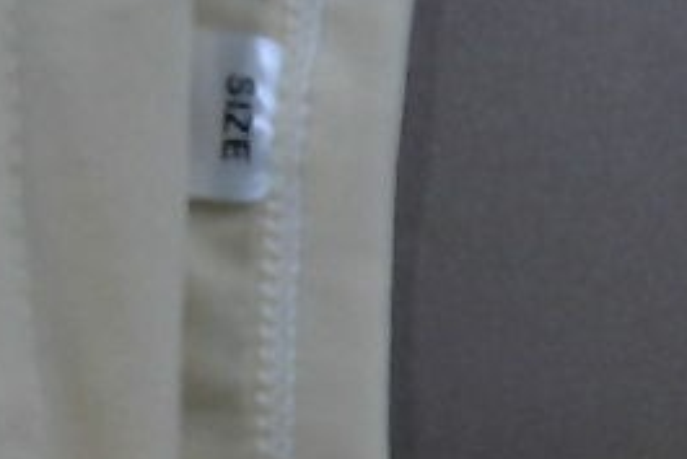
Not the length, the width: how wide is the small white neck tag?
Close to 10 mm.
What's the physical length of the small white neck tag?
21 mm, roughly.
